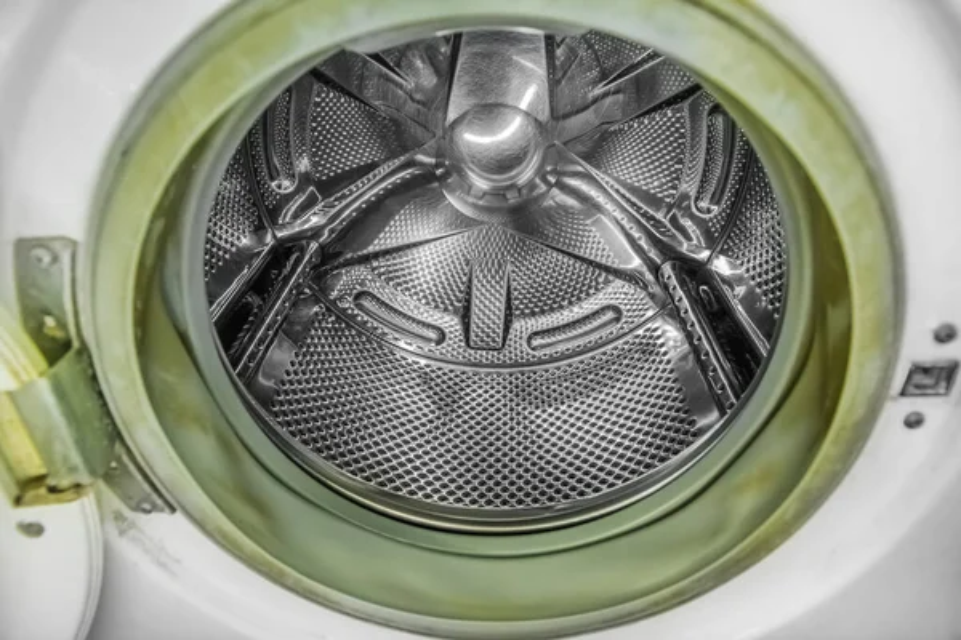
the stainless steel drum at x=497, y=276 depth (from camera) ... 88.1 cm
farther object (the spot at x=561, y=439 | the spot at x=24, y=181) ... The spot at x=561, y=439
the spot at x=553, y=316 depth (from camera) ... 87.4 cm
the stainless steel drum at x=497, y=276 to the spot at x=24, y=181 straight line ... 31.6 cm
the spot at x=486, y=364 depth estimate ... 85.3 cm
